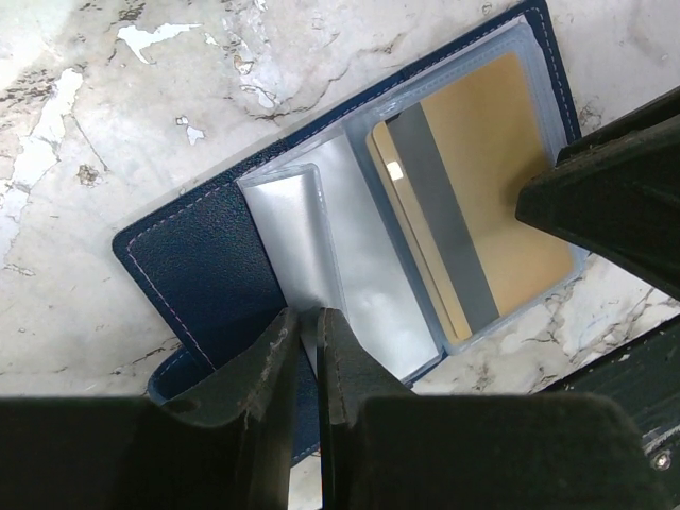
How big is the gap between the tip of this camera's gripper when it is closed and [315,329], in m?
0.007

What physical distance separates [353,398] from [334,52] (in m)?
0.11

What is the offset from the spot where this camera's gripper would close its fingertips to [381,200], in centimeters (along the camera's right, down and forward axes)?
(2.3, -3.9, 0.3)

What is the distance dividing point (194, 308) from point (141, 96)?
0.06 metres

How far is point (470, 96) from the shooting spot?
0.482 feet

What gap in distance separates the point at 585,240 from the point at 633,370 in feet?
0.45

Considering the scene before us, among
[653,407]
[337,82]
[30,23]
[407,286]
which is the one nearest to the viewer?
[30,23]

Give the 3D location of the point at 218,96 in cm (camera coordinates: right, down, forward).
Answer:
(-3.5, -4.5, 13.1)

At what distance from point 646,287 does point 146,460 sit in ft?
0.80

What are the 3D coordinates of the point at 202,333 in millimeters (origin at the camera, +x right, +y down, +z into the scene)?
(-43, 24, 143)

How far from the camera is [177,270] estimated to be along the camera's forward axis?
137 millimetres

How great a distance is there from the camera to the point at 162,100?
0.13 meters

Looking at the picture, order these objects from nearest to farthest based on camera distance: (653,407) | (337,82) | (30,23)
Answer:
(30,23) → (337,82) → (653,407)

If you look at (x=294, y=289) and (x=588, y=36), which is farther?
(x=588, y=36)

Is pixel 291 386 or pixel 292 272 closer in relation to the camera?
pixel 291 386

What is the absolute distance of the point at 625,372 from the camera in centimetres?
23.0

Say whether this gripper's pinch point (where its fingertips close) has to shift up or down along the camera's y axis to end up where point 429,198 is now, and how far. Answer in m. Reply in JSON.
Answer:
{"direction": "up", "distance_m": 0.039}

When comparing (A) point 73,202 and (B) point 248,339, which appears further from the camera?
(B) point 248,339

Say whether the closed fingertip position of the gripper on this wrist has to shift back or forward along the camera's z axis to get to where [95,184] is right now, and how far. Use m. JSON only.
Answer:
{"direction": "back", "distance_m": 0.024}

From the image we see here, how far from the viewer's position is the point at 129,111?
0.12 m

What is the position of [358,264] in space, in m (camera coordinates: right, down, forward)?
(0.006, 0.003, 0.155)

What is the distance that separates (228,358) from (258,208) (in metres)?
0.05

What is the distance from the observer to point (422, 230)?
15.1 centimetres

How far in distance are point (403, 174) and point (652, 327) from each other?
17.1 centimetres

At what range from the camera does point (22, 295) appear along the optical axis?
12.5cm

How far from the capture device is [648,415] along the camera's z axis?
24.4 cm

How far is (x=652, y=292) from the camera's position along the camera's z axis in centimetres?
22.2
